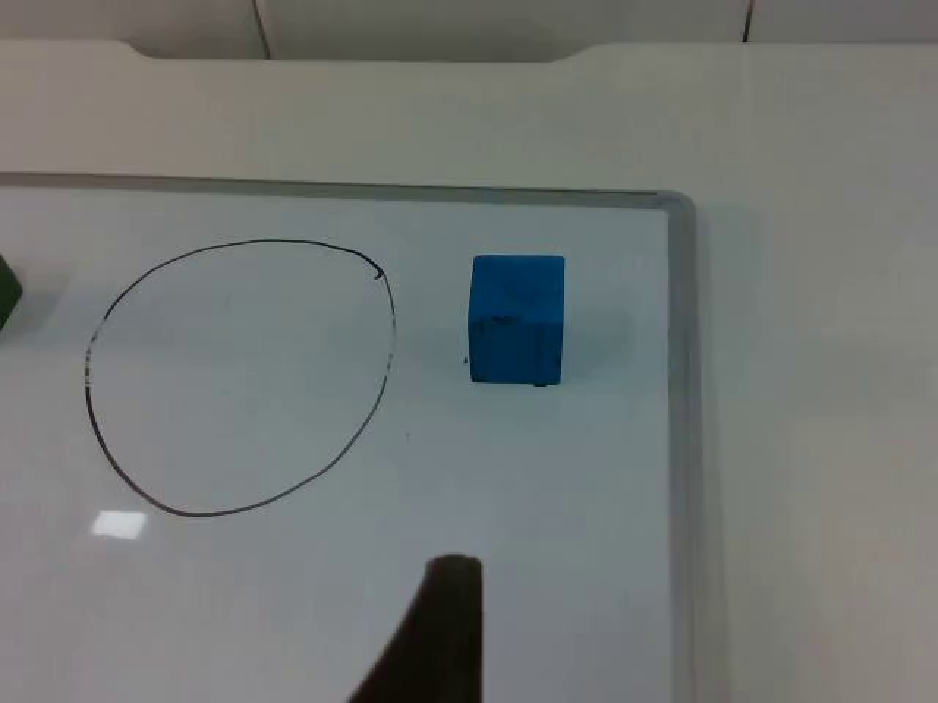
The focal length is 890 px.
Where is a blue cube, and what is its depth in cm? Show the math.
Location: (516, 299)
Endpoints: (513, 383), (518, 254)
Size in the image = sqrt((518 - 513)^2 + (383 - 254)^2) = 129 px
Real size ≈ 6.8 cm
Depth = focal length * real size / size in the image = 890 * 6.8 / 129 = 46.9 cm
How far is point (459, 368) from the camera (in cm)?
48.5
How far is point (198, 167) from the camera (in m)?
0.63
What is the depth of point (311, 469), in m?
0.45
